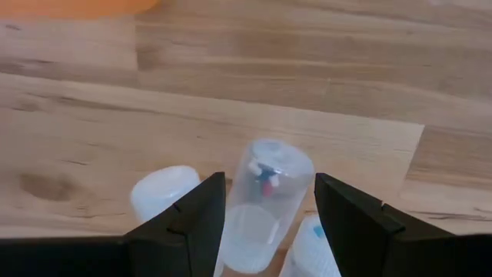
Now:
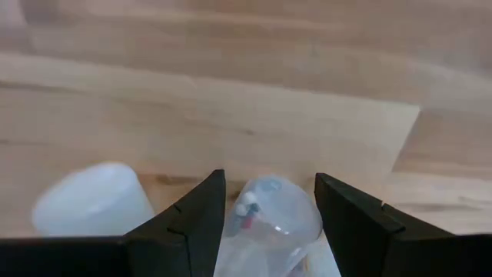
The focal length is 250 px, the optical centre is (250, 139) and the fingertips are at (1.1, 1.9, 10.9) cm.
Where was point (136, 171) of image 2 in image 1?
[198, 172]
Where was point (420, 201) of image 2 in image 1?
[436, 210]
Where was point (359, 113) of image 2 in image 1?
[372, 130]
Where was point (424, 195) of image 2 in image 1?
[439, 205]
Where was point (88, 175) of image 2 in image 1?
[165, 173]
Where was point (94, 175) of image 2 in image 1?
[169, 173]
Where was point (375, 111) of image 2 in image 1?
[386, 128]
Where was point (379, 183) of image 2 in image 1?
[394, 191]
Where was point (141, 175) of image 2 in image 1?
[202, 175]
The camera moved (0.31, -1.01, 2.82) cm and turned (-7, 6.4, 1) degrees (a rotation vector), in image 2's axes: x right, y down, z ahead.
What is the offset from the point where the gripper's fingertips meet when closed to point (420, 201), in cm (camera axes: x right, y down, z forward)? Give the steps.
Same point in image 1: (436, 210)
Lens distortion: small
Corrected for the turn = (436, 210) rotated by (7, -6.4, -1) degrees = (393, 171)
Shift in y = 171 − 201 = -30 px
Pixels from centre = 171 − 139 = 32 px
Depth = (focal length × move down − pixels from centre × move ahead) ÷ shift = (250 × (-1.01) − 32 × 2.82) ÷ (-30) = (-252.5 − 90.24) ÷ (-30) = -342.74 ÷ (-30) = 11.4 cm
Right of the camera ≈ 7.9 cm
Down from the camera ≈ 2.9 cm
From the fingertips = (right, down, depth) − fingertips = (7.9, 2.9, 11.4) − (1.1, 1.9, 10.9) = (6.8, 1.0, 0.5) cm
Between the fingers? no
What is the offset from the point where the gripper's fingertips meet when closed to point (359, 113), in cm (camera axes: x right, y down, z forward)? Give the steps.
Same point in image 1: (372, 130)
Lens distortion: small
Corrected for the turn = (372, 130) rotated by (7, -6.4, -1) degrees = (340, 98)
Shift in x = 340 − 359 = -19 px
Pixels from centre = 340 − 250 = 90 px
Depth = (focal length × move right − pixels from centre × move ahead) ÷ shift = (250 × 0.31 − 90 × 2.82) ÷ (-19) = (77.5 − 253.8) ÷ (-19) = -176.3 ÷ (-19) = 9.3 cm
Right of the camera = (x − centre x) × depth ÷ focal length = (359 − 250) × 9.3 ÷ 250 = 4.1 cm
Down from the camera = (y − centre y) × depth ÷ focal length = (113 − 139) × 9.3 ÷ 250 = -1.0 cm
From the fingertips = (right, down, depth) − fingertips = (4.1, -1.0, 9.3) − (1.1, 1.9, 10.9) = (3.0, -2.9, -1.6) cm
Between the fingers? no
